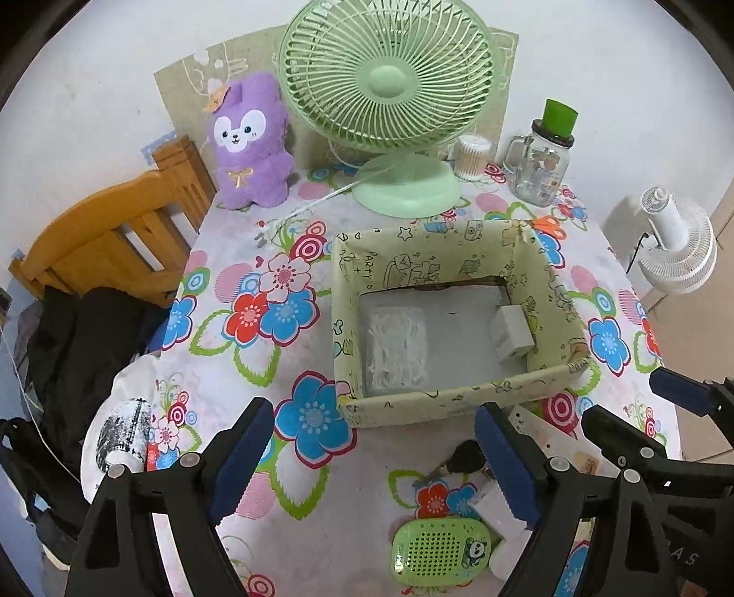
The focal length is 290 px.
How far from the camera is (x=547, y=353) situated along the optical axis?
8.74 inches

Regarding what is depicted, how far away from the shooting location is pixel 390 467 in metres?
0.227

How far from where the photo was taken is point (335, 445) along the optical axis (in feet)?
0.793

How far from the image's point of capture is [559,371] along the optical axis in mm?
168

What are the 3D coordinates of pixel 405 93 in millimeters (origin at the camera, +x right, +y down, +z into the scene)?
(33, -190, 214)

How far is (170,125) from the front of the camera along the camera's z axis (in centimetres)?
36.0

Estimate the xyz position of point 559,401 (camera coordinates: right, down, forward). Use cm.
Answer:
(20.8, 10.6, 24.5)

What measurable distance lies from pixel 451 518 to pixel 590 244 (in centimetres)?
45.0

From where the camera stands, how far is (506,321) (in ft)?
0.829

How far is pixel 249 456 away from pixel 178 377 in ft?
0.915

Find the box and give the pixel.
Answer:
(444, 409)

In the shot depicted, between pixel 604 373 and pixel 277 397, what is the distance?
15.03 inches

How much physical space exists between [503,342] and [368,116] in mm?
260

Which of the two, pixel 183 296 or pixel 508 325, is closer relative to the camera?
pixel 508 325

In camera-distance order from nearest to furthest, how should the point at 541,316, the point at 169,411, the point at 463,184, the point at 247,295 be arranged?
1. the point at 541,316
2. the point at 169,411
3. the point at 247,295
4. the point at 463,184

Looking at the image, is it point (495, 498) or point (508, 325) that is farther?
point (508, 325)

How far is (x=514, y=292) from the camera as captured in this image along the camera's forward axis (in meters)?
0.282

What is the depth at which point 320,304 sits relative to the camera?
0.327 metres
